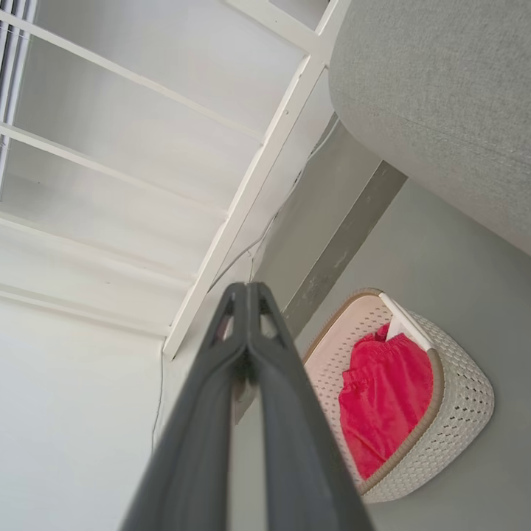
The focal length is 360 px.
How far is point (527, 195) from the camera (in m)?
0.195
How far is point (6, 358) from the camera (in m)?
0.884
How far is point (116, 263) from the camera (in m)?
1.043
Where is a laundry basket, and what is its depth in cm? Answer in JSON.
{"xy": [459, 410], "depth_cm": 38.9}
